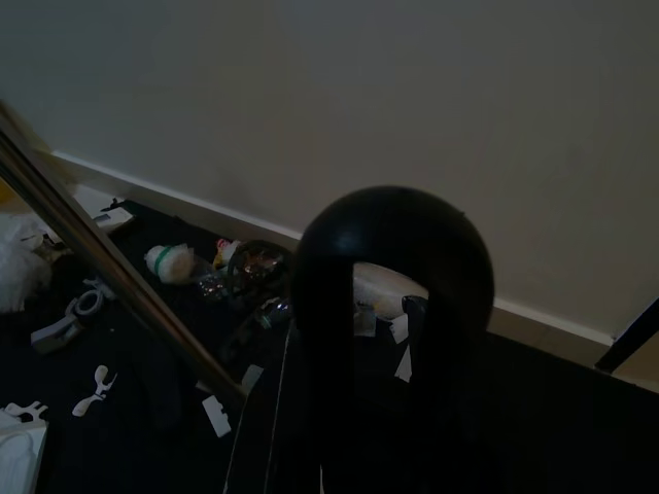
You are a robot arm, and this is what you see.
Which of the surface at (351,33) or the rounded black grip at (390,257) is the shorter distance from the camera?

The rounded black grip at (390,257).

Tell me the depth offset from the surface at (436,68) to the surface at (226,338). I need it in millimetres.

About 270 mm further away.

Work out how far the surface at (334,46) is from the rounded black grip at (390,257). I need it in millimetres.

Around 488 mm, point to point.

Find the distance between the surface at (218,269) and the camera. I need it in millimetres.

About 795 mm.

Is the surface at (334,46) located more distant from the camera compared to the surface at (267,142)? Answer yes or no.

No

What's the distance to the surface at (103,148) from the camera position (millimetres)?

883 mm.

